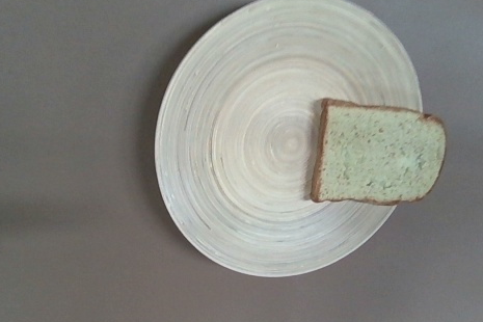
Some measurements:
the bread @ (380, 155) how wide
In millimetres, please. 142 millimetres
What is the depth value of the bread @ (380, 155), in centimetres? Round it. 45 centimetres
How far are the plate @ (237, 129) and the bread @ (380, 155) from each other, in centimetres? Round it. 16 centimetres
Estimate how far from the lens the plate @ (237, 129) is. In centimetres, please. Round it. 43 centimetres
